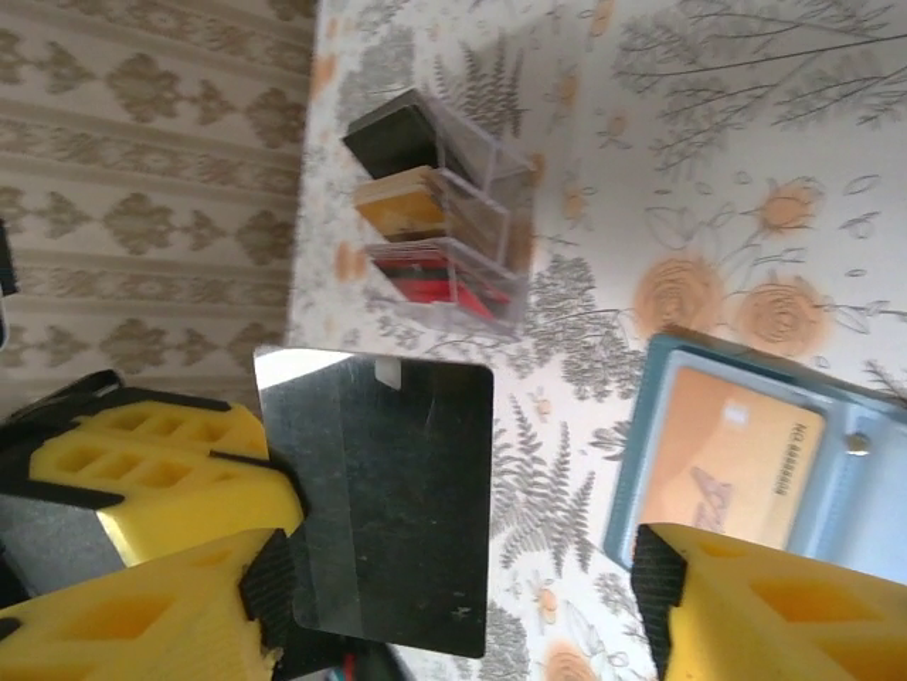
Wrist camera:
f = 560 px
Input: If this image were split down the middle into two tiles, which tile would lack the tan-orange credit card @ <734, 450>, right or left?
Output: left
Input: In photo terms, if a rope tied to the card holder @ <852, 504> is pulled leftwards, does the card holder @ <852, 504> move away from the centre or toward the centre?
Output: toward the centre
